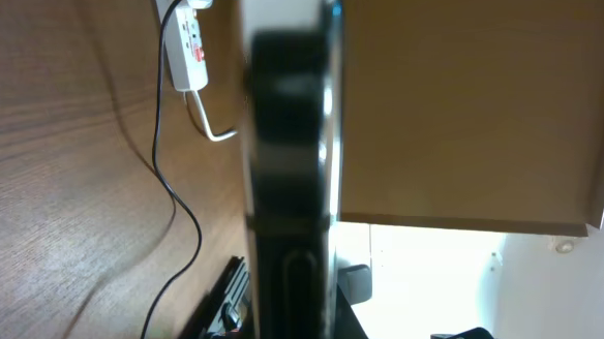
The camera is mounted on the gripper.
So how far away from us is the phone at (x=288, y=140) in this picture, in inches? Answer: 1.9 in
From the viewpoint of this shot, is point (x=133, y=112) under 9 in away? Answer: no
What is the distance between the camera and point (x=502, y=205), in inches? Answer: 32.3 in
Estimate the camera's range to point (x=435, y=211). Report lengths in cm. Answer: 85.9 cm
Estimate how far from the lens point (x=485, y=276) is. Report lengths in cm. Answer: 262.1 cm
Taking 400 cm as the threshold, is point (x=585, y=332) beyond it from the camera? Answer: no
